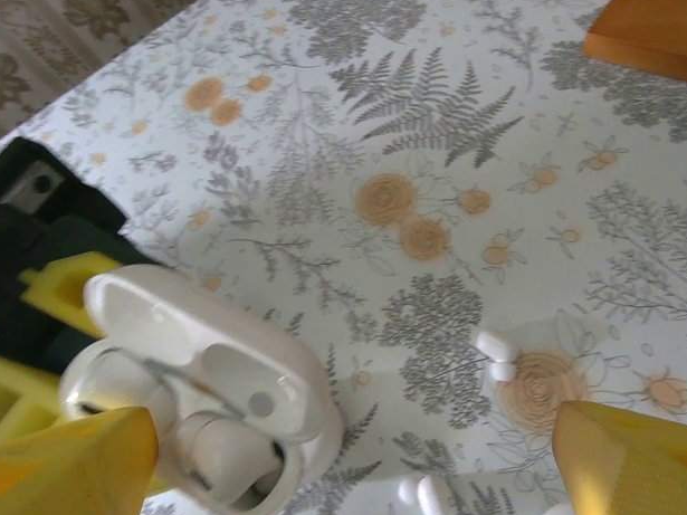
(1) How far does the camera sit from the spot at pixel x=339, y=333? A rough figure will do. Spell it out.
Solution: Twenty-six centimetres
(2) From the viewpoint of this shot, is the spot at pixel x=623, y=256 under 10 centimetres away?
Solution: No
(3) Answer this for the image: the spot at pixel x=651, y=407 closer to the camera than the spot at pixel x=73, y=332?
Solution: No
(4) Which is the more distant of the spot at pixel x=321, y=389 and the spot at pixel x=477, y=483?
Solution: The spot at pixel x=477, y=483
